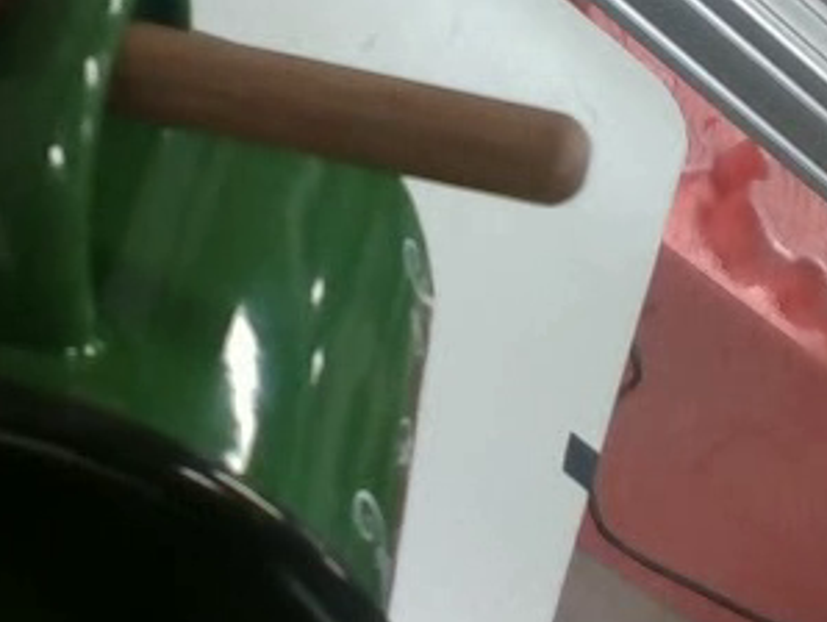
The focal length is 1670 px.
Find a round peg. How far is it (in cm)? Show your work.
Pixel: (348, 115)
Endpoints: (118, 65), (587, 166)
Apparent size = sqrt((587 - 118)^2 + (166 - 65)^2) = 480 px
Actual size ≈ 4.6 cm
Distance = focal length * actual size / apparent size = 1670 * 4.6 / 480 = 16.0 cm
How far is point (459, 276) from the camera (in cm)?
60.2
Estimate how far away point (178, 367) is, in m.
0.168
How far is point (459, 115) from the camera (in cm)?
15.5
